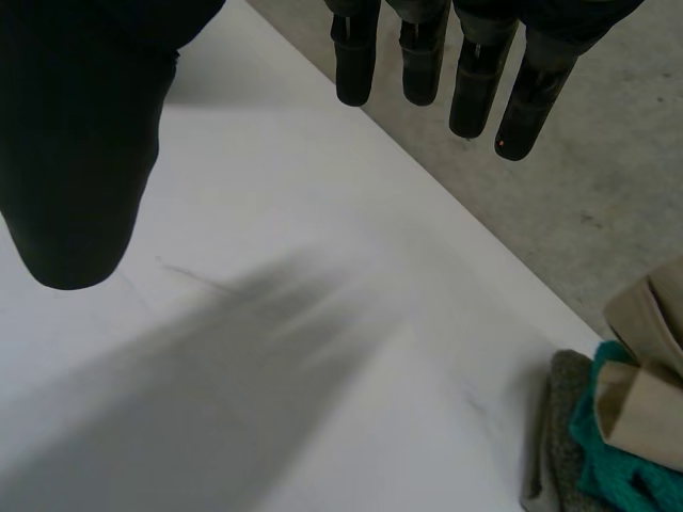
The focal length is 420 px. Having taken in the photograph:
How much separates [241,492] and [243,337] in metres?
0.078

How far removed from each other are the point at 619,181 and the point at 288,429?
560 mm

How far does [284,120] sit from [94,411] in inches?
14.51

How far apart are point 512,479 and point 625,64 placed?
51.9 centimetres

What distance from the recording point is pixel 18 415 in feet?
0.489

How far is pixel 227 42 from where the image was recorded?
539 mm

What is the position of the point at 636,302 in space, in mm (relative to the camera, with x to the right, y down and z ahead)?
(173, 29, 241)

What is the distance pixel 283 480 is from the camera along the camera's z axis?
7.37 inches

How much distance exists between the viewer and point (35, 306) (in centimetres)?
17.7

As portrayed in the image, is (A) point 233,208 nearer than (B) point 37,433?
No

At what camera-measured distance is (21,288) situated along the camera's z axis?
0.588ft

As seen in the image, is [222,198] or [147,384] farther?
[222,198]

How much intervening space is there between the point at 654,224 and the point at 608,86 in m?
0.189

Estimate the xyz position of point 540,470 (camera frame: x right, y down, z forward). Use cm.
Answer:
(13.5, 14.6, 27.8)

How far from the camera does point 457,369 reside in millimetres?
325

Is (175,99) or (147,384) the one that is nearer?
(147,384)

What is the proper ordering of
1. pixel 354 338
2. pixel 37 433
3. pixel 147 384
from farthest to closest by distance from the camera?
pixel 354 338 → pixel 147 384 → pixel 37 433

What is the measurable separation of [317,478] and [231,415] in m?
0.051

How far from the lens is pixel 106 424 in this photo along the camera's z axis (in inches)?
6.42

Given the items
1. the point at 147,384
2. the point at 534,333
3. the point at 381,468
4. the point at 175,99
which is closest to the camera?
the point at 147,384

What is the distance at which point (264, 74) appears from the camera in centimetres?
53.3

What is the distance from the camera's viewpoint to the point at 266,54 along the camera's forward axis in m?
0.596

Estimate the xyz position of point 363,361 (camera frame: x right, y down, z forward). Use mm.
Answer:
(16, 70, 270)
